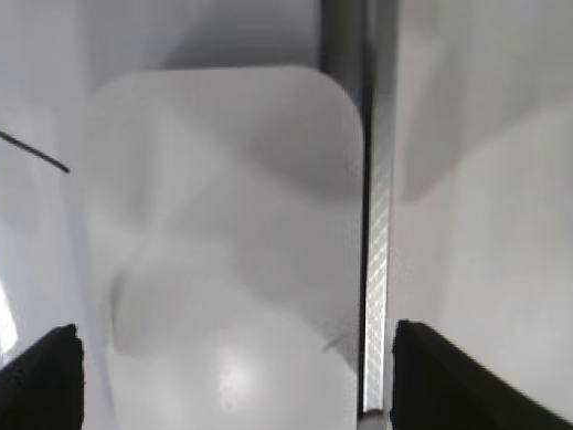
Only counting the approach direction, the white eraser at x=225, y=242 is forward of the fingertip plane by 0.9 cm.
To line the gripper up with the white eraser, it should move 0.2 cm left and 2.4 cm up.
